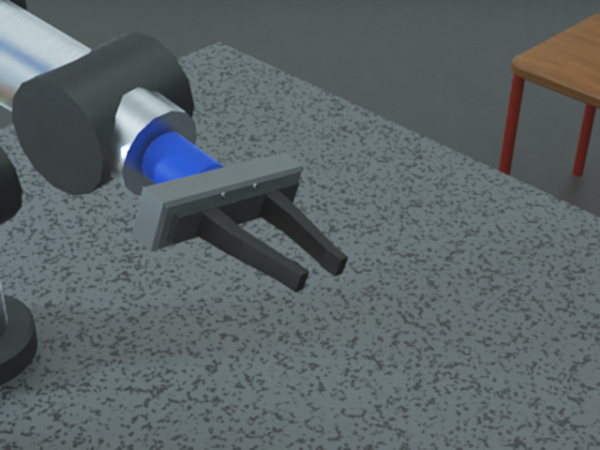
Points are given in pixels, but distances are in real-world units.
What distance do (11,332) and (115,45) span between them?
38.5cm

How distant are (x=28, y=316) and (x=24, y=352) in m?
0.05

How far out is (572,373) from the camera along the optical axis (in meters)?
1.12

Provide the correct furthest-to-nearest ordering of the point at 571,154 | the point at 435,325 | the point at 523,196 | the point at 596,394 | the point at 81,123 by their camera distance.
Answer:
the point at 571,154
the point at 523,196
the point at 435,325
the point at 596,394
the point at 81,123

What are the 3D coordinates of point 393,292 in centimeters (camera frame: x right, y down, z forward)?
(10.8, 7.8, 122.6)

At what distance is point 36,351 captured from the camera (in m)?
1.12

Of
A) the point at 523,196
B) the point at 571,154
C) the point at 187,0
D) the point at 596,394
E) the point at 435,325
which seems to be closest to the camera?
the point at 596,394

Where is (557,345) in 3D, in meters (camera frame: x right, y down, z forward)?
(0.280, 0.131, 1.155)

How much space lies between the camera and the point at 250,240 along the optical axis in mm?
743

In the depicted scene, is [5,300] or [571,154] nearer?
[5,300]

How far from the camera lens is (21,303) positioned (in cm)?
113.9

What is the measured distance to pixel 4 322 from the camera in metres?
1.09

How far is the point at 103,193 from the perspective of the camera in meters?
1.38

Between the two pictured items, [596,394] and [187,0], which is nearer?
[596,394]

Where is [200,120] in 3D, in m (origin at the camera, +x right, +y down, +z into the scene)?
(-0.146, -0.153, 1.546)

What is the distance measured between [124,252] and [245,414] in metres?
0.31

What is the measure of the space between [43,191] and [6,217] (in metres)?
0.35

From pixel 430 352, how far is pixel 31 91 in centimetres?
53.2

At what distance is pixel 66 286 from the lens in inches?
48.07

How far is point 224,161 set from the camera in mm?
1454

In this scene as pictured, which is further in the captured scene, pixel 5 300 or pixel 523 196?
pixel 523 196

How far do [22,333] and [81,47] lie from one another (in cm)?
37.2

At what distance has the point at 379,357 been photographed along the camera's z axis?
1.13m
